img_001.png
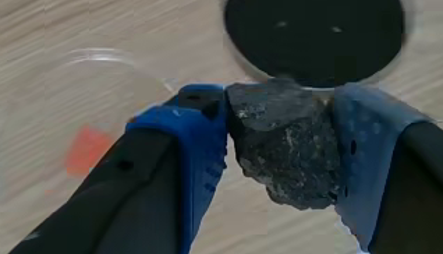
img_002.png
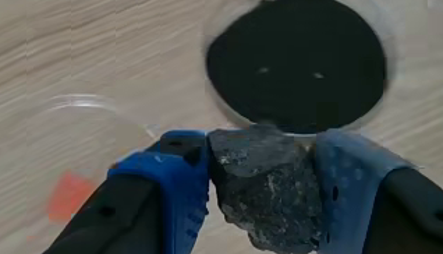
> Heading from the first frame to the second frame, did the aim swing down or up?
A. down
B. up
B
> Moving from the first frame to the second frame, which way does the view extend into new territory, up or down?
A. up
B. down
A
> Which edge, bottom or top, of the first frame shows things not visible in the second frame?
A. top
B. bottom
B
